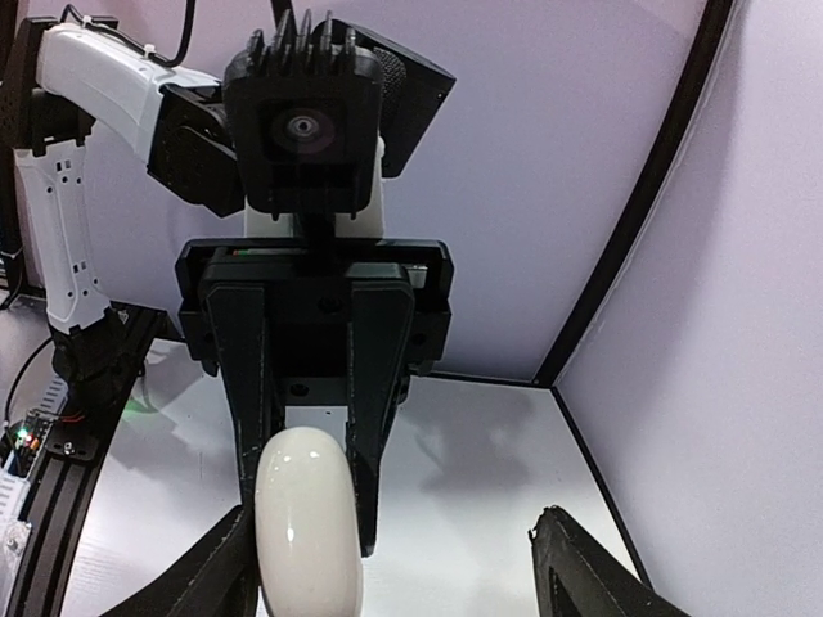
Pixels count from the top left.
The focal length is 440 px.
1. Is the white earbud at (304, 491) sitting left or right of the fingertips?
Relative to my fingers, the white earbud at (304, 491) is on my left.
